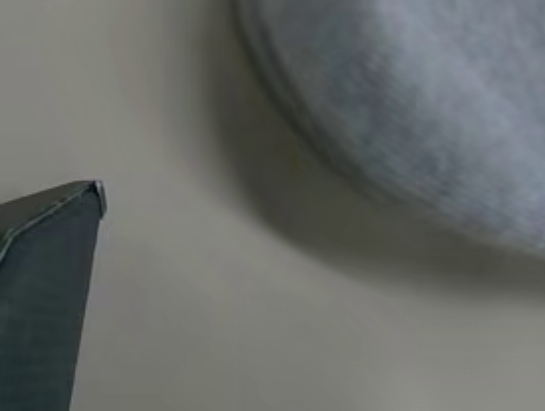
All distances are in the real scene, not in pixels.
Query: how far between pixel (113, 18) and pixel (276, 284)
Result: 48 millimetres
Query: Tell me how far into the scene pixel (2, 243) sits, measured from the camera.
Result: 73 millimetres
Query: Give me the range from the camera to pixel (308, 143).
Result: 129 millimetres
